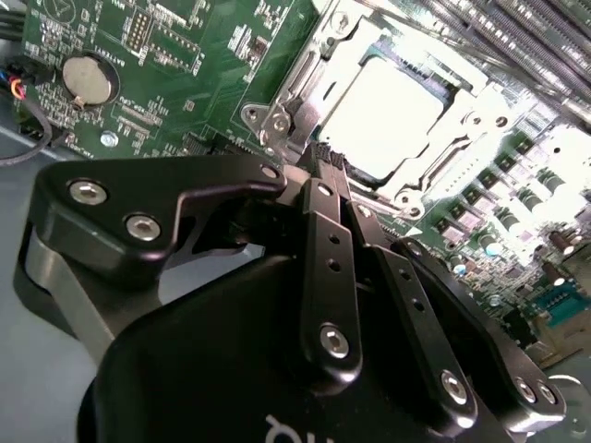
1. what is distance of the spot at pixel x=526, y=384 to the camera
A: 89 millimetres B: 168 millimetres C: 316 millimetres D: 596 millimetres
A
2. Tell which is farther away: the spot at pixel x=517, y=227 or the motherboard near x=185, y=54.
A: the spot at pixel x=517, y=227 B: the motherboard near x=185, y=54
A
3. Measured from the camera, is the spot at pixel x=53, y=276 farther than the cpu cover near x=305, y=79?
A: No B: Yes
A
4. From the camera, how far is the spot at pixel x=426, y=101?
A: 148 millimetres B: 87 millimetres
A
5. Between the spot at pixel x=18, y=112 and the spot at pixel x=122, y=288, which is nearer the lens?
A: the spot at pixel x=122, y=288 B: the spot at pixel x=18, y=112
A
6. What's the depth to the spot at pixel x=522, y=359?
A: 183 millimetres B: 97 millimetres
B
